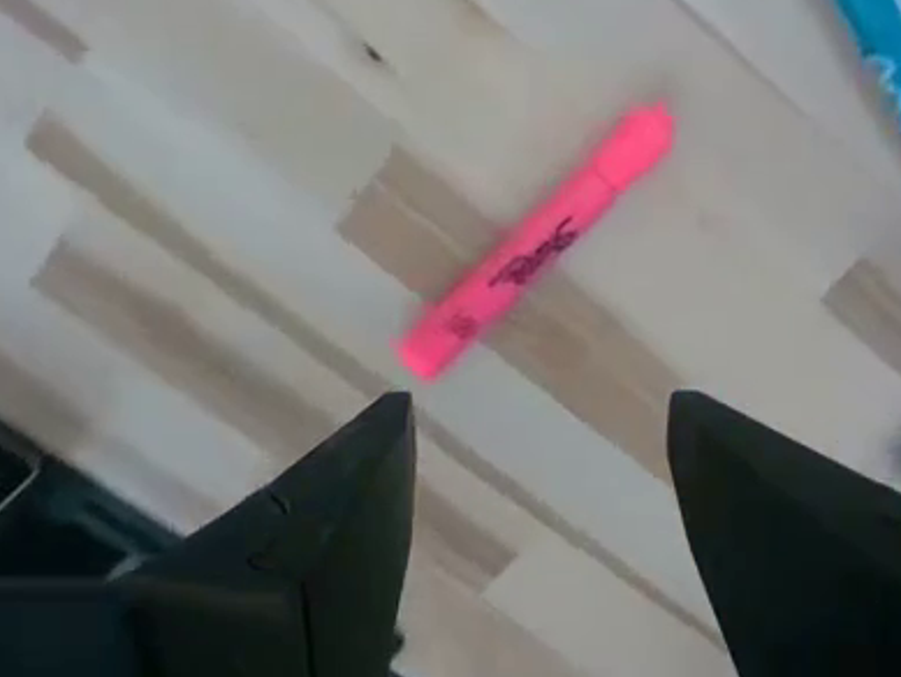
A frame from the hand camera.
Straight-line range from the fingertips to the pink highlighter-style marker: 5.6in.
